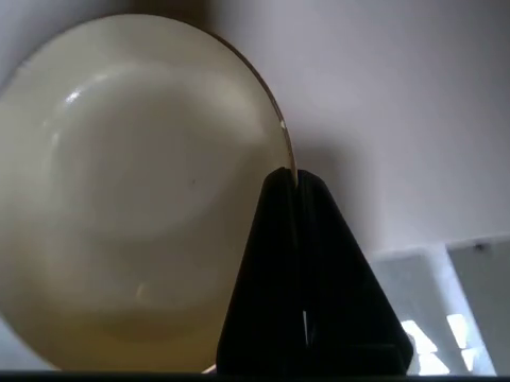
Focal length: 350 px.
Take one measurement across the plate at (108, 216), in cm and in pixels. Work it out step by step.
Real span ≈ 15.4 cm
Edges: (49, 359), (188, 24)
Span in pixels = sqrt((188 - 49)^2 + (359 - 24)^2) = 363 px
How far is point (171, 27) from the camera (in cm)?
14.8
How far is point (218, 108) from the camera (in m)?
0.163
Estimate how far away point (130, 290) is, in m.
0.176
